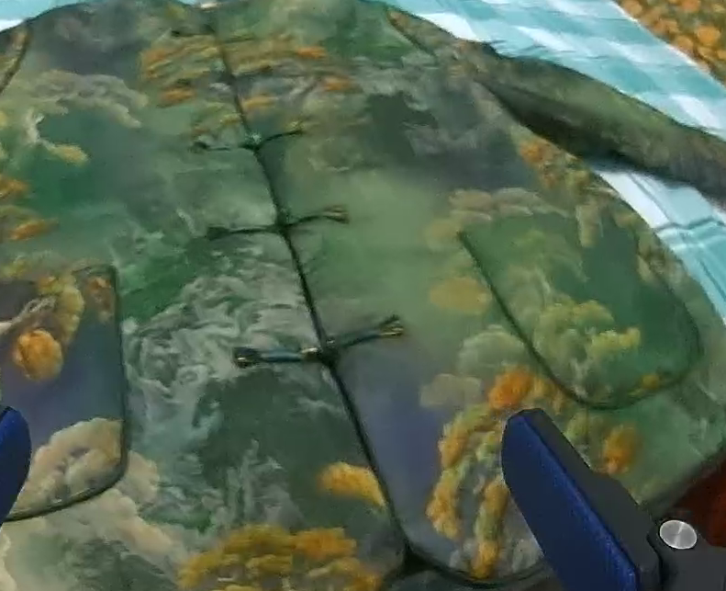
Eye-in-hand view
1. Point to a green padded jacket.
[268, 210]
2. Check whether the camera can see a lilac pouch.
No.
